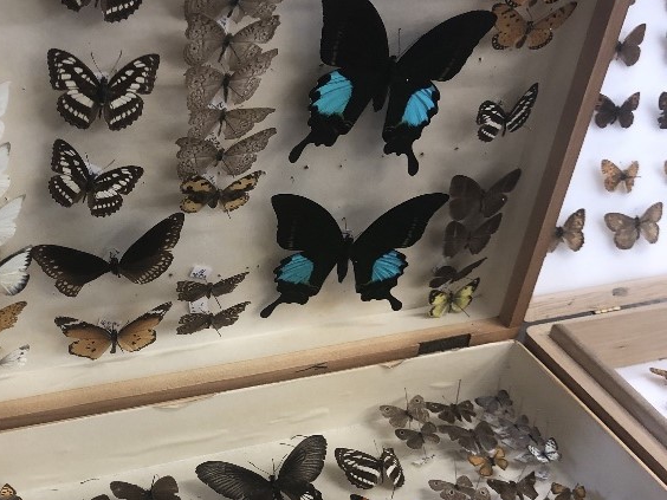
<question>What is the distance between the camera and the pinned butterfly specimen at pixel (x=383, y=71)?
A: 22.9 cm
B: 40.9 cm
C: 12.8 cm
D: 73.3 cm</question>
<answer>D</answer>
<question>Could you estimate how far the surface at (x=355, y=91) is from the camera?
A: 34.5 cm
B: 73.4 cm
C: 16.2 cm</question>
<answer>B</answer>
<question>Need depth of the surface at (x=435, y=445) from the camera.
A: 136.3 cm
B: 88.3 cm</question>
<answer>B</answer>
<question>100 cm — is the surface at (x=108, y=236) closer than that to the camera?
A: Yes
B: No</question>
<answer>A</answer>
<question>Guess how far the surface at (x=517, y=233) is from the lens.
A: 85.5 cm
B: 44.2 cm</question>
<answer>A</answer>
